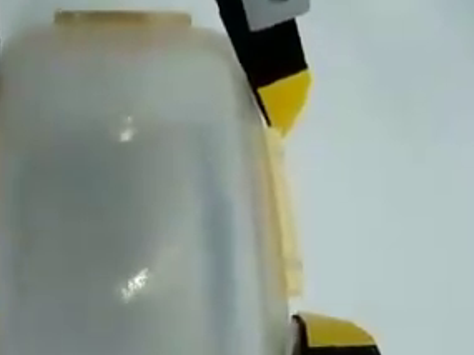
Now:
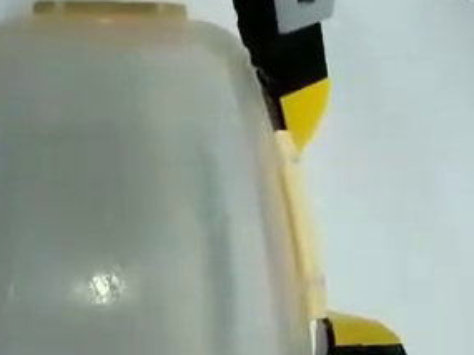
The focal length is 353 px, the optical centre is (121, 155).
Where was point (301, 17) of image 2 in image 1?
moved
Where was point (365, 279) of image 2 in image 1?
[367, 103]
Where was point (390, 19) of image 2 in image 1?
out of view
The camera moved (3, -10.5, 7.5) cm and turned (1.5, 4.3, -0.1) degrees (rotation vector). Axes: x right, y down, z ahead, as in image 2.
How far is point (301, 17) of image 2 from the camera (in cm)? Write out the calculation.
Same point in image 1: it moved, so can't triangulate
Depth by eye ≈ 8.8 cm
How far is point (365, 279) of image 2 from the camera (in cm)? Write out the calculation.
Same point in image 1: (367, 103)
Lens distortion: too large to triangulate
Depth by eye ≈ 15.9 cm
